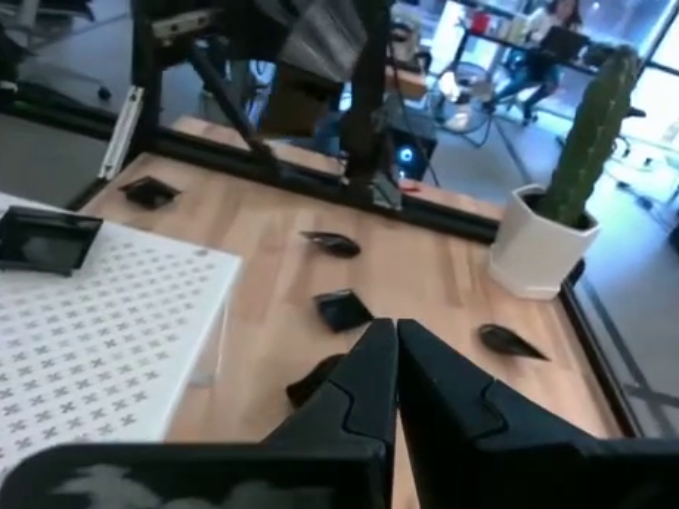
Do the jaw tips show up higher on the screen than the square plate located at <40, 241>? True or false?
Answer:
false
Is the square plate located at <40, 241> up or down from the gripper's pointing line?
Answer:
down
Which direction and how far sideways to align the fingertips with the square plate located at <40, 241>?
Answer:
left: 9.3 in
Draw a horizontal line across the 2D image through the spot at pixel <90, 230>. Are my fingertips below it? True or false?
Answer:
true
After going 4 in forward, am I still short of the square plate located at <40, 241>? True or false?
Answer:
true
